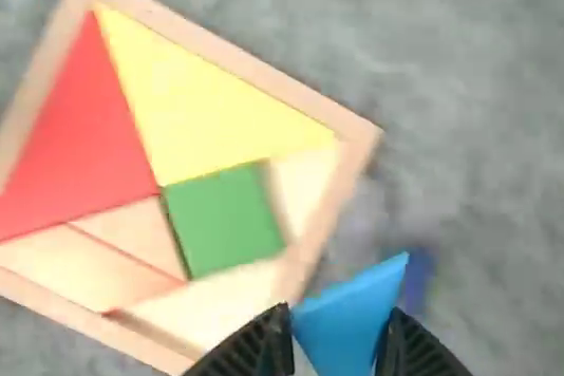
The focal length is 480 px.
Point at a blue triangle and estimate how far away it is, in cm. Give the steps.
Pixel: (354, 326)
Endpoints: (291, 309), (378, 338)
Apparent size = √((378 - 291)² + (338 - 309)²) = 92 px
Actual size ≈ 2.4 cm
Distance from the camera = focal length · actual size / apparent size = 480 · 2.4 / 92 = 12.5 cm
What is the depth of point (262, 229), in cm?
17.9
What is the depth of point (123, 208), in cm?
17.4
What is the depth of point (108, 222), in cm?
17.4
